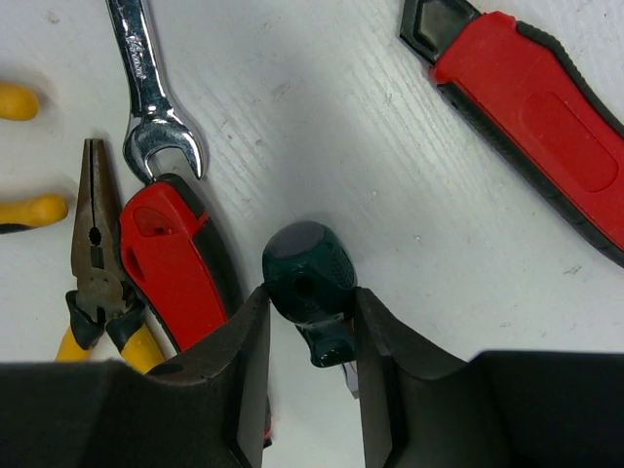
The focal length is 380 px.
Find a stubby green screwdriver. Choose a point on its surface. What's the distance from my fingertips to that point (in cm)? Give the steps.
Where the fingertips would meet: at (311, 296), depth ~ 14.9 cm
Stubby green screwdriver: at (310, 274), depth ~ 13.4 cm
Forward = object depth - fingertip depth = 13.4 - 14.9 = -1.5 cm
Right of the fingertips ~ 0.0 cm
Down from the fingertips ~ -1.0 cm
Distance = sqrt(forward**2 + right**2 + down**2) = sqrt((-1.5)**2 + 0.0**2 + (-1.0)**2) = 1.8 cm
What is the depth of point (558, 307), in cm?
17.1
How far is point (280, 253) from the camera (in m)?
0.138
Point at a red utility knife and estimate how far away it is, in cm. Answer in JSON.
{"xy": [170, 258], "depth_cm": 13.9}
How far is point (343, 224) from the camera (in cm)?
15.4
